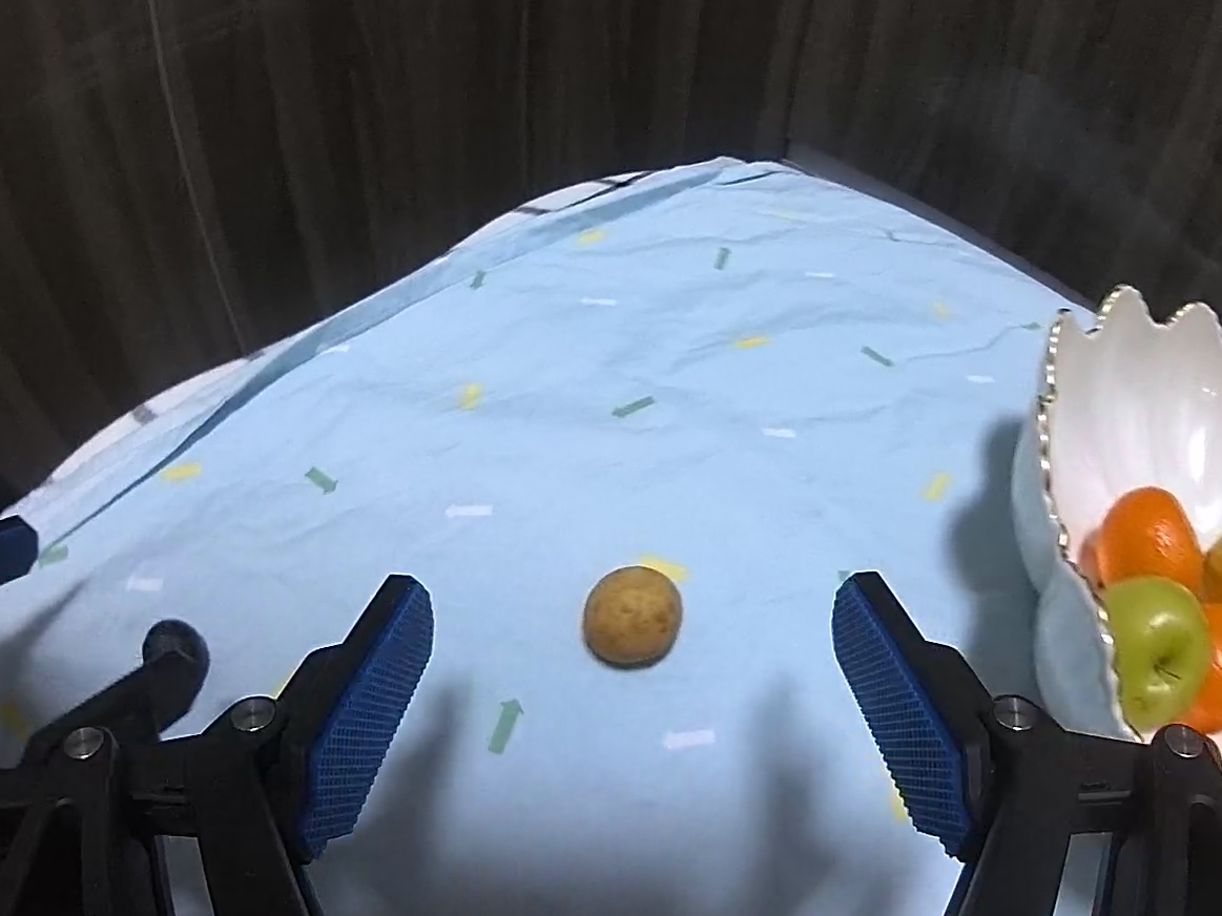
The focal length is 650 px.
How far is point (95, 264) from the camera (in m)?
0.47
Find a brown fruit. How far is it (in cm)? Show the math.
Location: (630, 616)
Opposite edges: (581, 617), (683, 617)
Apparent span = 683 - 581 = 102 px
True span: about 2.7 cm
Distance = focal length * true span / apparent span = 650 * 2.7 / 102 = 17.2 cm
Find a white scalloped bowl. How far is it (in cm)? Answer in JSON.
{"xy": [1179, 400], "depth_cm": 22.1}
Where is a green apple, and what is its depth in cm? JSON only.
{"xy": [1156, 644], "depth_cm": 12.5}
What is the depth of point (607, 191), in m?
0.36
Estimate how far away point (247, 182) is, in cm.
56.6
